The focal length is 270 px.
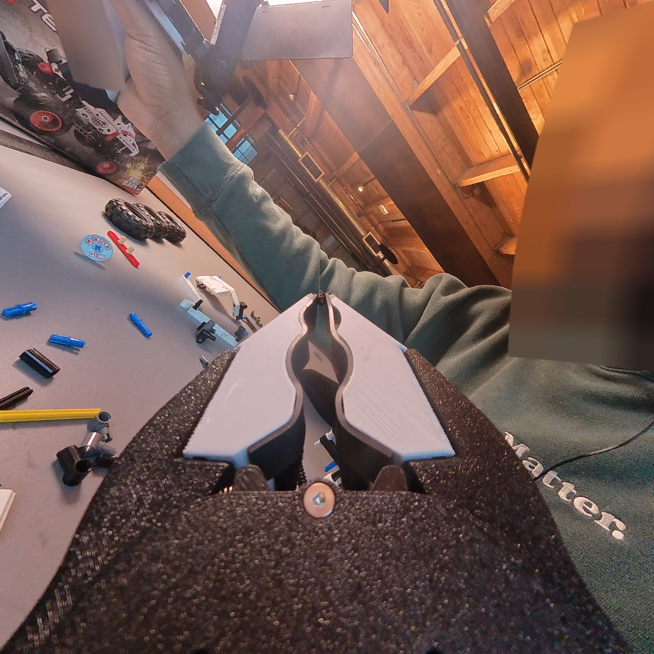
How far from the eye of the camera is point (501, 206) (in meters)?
3.93

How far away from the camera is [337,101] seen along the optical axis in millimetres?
3571

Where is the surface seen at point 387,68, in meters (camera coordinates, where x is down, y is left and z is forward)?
(-3.262, -0.762, 3.460)

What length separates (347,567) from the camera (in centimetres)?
4.4

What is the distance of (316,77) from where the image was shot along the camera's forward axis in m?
3.46

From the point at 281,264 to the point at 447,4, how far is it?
122.82 inches

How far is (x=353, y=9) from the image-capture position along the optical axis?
3.22 meters

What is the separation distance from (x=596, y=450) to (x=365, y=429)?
0.891 ft

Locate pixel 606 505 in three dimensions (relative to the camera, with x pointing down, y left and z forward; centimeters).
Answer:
(13.6, -21.3, 21.0)

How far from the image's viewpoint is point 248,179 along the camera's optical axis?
0.33 meters

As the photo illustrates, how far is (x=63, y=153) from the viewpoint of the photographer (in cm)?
37.7

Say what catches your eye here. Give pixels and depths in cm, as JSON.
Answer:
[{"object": "grey tabletop", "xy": [89, 283], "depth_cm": 22.7}, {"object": "white part-built assembly", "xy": [215, 285], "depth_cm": 41.5}, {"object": "grey-and-black joint", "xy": [87, 450], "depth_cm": 13.0}, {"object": "round blue sticker", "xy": [95, 247], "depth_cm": 25.3}, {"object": "red strip", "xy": [123, 248], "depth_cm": 30.8}, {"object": "yellow rod", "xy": [49, 415], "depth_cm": 12.9}]

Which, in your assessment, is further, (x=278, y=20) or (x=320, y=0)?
(x=278, y=20)

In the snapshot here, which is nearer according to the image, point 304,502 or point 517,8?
point 304,502

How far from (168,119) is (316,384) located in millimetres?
378

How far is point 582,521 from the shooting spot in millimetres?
213

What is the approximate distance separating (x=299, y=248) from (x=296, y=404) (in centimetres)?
32.6

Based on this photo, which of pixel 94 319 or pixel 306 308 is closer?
pixel 306 308
